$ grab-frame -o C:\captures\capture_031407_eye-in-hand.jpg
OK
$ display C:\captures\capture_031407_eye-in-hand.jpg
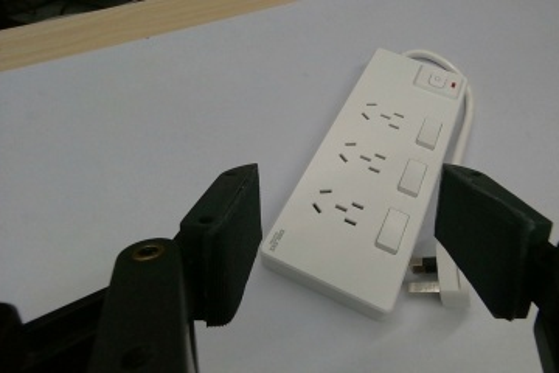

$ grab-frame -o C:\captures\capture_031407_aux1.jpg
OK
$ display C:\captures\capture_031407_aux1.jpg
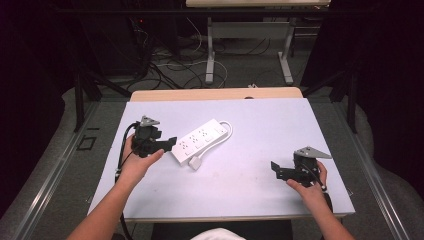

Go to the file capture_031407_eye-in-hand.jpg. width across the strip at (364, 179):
8.5 cm
